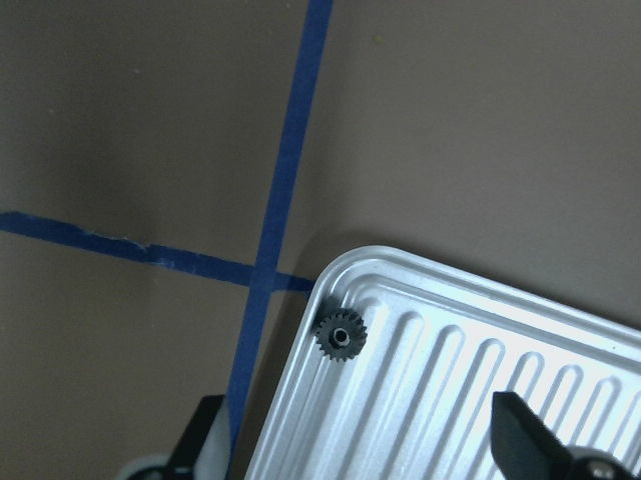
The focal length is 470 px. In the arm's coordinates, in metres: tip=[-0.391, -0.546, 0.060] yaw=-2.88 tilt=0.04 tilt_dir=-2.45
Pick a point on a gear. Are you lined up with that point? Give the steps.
Gear: pixel (342, 335)
Spot straight below the gripper: (346, 362)
Offset right in the image ≈ -0.001 m
Offset up in the image ≈ 0.011 m
Image right, in the arm's axes = (cos(yaw), sin(yaw)) = (cos(-2.88), sin(-2.88)) = (-0.966, -0.259)
Image up, in the arm's axes = (-sin(yaw), cos(yaw)) = (0.259, -0.966)
Move = offset right × image right + offset up × image up = -0.001 × (-0.966, -0.259) + 0.011 × (0.259, -0.966) = (0.004, -0.010) m
New position = tip + move = (-0.391, -0.546) + (0.004, -0.010) = (-0.387, -0.556) m
Distance to move = √(0.004² + (-0.010)²) = 0.011 m
Lined up (within 0.02 m)? 0.011 < 0.02, so yes
